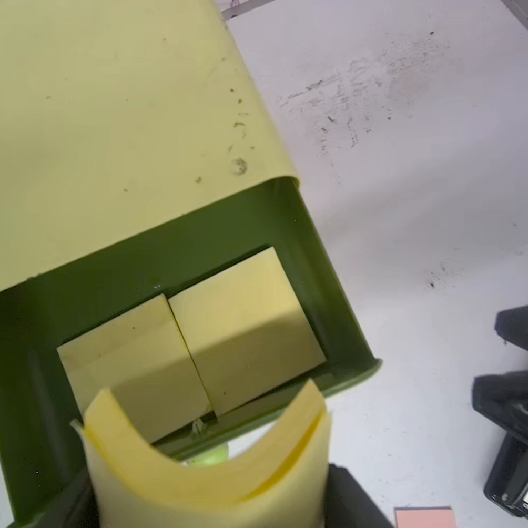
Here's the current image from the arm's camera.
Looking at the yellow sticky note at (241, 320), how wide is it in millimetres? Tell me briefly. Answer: Something like 75 millimetres.
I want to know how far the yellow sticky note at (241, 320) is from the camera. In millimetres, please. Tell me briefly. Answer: Depth: 225 millimetres.
